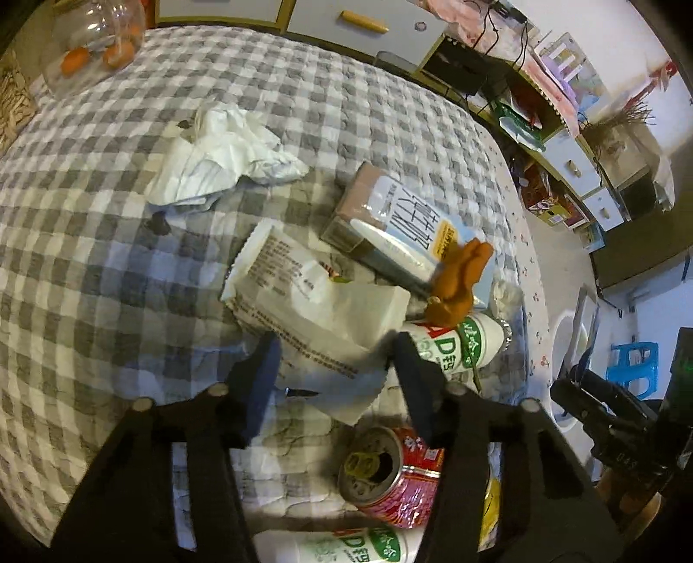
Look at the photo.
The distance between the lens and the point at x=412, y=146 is 23 centimeters.
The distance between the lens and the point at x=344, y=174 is 19 centimeters.
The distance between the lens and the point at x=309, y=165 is 18 centimeters.
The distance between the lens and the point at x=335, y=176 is 19 centimeters.
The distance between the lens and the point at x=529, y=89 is 59 centimeters.
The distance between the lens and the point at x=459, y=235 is 17 centimeters.
